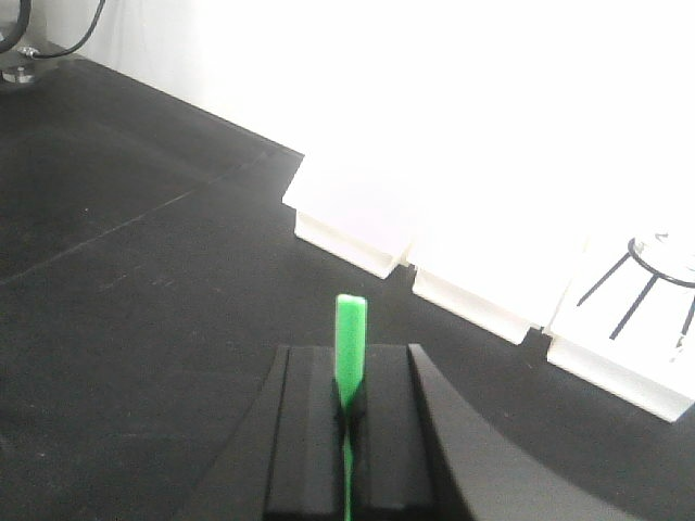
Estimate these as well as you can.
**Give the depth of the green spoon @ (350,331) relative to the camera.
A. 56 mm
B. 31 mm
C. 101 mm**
C. 101 mm

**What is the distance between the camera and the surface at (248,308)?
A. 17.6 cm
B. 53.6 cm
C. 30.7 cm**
B. 53.6 cm

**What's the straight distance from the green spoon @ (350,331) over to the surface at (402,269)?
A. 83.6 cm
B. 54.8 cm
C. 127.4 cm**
B. 54.8 cm

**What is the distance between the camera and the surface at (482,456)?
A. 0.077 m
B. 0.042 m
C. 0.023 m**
A. 0.077 m

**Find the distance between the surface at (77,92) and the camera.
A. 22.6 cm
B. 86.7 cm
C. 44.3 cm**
B. 86.7 cm

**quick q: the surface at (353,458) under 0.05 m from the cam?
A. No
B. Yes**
A. No

